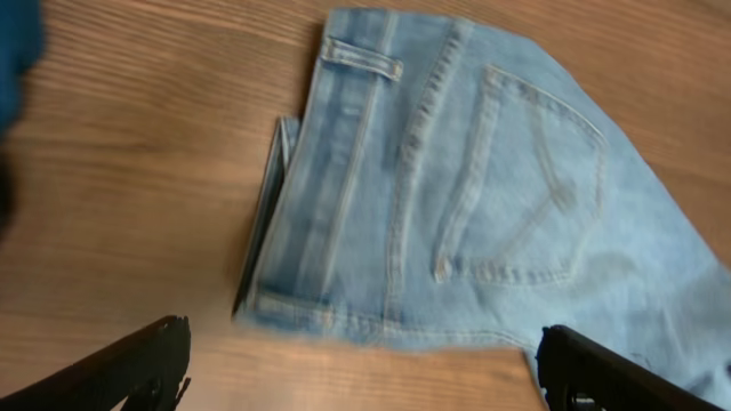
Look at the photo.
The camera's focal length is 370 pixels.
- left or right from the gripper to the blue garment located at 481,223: right
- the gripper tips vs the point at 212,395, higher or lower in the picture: higher
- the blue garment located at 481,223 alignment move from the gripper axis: right 8 cm and down 5 cm
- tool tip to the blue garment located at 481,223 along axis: 14 cm
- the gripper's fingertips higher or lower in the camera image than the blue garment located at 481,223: lower
